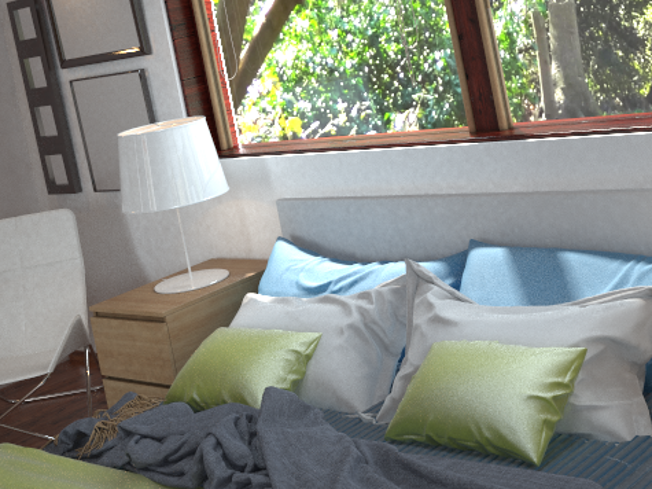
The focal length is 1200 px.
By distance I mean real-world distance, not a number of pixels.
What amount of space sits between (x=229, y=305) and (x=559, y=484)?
1.98 metres

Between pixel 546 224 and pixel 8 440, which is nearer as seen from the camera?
pixel 546 224

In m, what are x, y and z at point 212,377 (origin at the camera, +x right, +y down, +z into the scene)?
(-0.34, 0.38, 3.65)

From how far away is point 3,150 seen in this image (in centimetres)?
551

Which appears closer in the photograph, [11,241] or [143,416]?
[143,416]

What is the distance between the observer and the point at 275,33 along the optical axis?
4485 mm

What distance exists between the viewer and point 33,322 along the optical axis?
4.93 m

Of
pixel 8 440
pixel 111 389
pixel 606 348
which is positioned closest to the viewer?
pixel 606 348

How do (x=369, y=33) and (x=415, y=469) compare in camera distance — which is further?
(x=369, y=33)

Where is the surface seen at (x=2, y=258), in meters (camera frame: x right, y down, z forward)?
(-1.33, 0.06, 4.99)

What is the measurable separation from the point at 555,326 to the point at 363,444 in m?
0.60

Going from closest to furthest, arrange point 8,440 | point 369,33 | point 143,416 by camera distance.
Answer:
point 143,416
point 369,33
point 8,440

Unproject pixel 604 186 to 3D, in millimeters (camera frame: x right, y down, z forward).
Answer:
(815, -174, 3552)

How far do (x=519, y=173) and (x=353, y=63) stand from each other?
0.84m

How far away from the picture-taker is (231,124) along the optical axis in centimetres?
480

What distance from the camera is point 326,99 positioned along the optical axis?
4.41m

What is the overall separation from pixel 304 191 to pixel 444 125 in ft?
2.07

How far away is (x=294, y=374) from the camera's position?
141 inches

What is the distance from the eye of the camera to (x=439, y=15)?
3.94 metres

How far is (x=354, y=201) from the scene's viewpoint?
420 cm

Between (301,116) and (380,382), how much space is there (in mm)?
1304

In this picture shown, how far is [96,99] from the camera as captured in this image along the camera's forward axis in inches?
199

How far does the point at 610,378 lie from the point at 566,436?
7.3 inches
